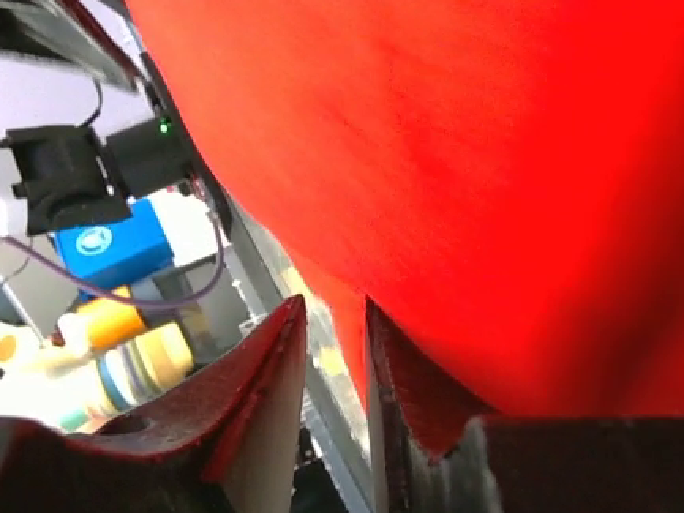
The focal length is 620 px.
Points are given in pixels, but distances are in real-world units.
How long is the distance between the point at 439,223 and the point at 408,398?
0.04m

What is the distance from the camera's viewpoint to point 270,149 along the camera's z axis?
15.7 centimetres

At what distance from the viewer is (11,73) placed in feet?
2.57

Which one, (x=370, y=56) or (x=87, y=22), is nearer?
(x=370, y=56)

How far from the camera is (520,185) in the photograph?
8.9cm

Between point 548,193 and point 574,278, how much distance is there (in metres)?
0.01

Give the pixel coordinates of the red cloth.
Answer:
(550, 95)

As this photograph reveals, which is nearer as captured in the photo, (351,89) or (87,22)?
(351,89)

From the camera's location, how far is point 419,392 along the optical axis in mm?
89

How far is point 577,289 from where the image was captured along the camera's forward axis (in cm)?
9.0

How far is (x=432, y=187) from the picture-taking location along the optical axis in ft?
0.35

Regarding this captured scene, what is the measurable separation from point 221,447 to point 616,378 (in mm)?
59

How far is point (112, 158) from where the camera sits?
0.53 meters

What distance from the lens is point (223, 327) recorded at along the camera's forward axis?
2.94 metres

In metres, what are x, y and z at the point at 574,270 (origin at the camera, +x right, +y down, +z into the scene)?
(0.033, 0.002, 0.088)

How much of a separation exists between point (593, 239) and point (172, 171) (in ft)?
1.64

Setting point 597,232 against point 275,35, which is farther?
point 275,35

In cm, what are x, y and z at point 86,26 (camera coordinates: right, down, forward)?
(-8.7, -7.9, 21.0)
